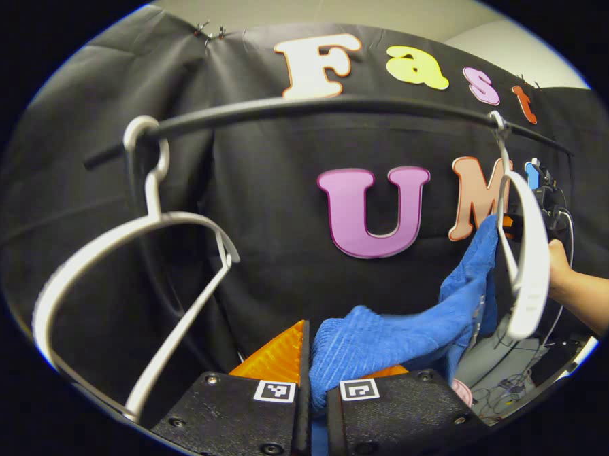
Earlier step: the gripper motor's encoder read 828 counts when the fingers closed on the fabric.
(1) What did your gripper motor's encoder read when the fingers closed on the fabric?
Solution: It read 828 counts.
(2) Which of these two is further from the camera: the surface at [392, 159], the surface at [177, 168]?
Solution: The surface at [392, 159]
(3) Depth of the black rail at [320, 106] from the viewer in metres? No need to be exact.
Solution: 0.13 m
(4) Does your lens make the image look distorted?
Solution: Yes, the wide-angle lens bends straight lines and leaves the corners dark.
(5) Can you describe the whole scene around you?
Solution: A dark rail runs across the view with white hangers on it, and black cloth decorated with colorful letters covers the wall behind. Blue fabric is between my gripper's orange-and-black fingers and stretches up toward the hanger on the right. A person's hand and arm reach in from the right side, with some cables and other clutter below.
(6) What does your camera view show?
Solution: My gripper is holding a piece of blue fabric beneath a dark rail with white hangers, in front of a black backdrop with colorful letters on it.
